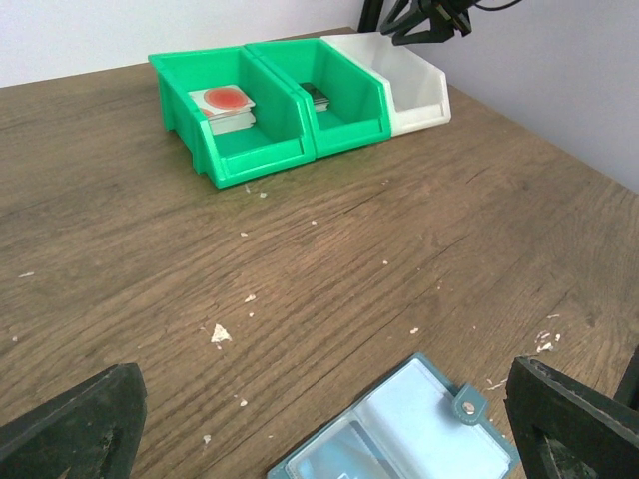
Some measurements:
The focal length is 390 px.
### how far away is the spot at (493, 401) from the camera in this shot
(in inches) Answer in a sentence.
Measured from the camera, the spot at (493, 401) is 12.5 inches away.

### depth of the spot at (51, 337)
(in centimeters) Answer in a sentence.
The depth of the spot at (51, 337) is 28.8 centimeters.

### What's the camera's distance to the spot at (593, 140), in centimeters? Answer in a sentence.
In this image, the depth of the spot at (593, 140) is roughly 63.7 centimeters.

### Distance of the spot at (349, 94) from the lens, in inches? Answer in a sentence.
From the lens, the spot at (349, 94) is about 20.6 inches away.

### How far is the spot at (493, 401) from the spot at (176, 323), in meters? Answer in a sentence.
The segment joining the spot at (493, 401) and the spot at (176, 323) has a length of 0.266 meters.

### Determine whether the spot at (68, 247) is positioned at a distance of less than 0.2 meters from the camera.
no

